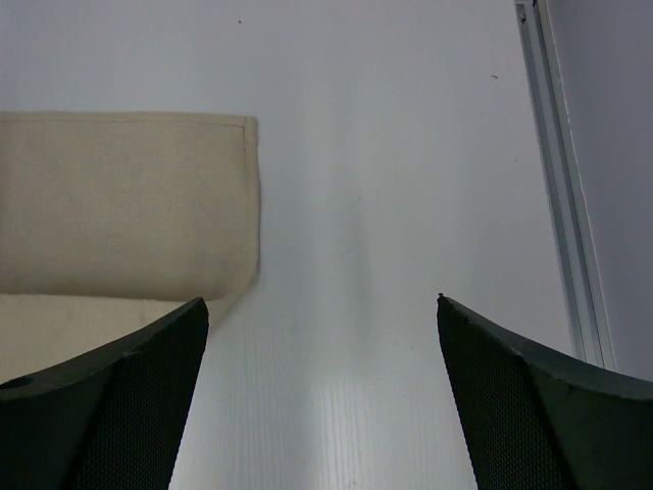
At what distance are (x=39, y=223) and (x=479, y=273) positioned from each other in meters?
0.38

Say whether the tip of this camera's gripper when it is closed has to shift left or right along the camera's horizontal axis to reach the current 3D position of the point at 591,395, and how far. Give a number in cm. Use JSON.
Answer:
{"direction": "right", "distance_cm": 4.4}

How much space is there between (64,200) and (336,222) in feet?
0.77

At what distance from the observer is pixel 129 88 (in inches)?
14.60

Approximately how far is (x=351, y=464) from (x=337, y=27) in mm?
403

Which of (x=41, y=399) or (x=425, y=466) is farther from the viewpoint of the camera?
(x=425, y=466)

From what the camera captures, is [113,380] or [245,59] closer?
[113,380]

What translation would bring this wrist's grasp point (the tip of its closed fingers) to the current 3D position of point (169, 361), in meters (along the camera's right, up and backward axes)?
(-0.042, -0.012, 0.037)

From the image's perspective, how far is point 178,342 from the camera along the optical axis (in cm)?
11.8

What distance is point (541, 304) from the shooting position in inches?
13.80

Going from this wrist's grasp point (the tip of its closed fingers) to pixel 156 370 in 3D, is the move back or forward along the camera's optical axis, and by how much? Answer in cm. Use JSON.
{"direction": "back", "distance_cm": 4.5}

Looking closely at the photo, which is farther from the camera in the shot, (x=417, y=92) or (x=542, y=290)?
(x=417, y=92)

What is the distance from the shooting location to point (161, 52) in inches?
15.02

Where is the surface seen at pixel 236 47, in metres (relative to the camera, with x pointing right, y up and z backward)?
(-0.087, 0.194, -0.388)

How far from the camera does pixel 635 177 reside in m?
0.36

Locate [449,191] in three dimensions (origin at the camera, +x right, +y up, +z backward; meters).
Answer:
(0.115, 0.050, -0.368)

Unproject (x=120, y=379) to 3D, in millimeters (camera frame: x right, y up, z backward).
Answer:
(-44, -29, -86)

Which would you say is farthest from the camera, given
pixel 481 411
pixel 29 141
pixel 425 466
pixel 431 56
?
pixel 431 56

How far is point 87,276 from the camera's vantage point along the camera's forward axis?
330mm

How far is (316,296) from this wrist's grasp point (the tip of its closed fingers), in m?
0.19

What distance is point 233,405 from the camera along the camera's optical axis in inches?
12.44

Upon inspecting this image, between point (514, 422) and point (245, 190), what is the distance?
0.996 feet

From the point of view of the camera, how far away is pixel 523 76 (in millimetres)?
402

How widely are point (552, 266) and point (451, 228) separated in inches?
3.86

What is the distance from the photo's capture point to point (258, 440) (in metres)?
0.31

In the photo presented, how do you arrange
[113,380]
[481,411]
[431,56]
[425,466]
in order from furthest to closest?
[431,56] > [425,466] > [481,411] > [113,380]

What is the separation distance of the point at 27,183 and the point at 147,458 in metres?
0.34
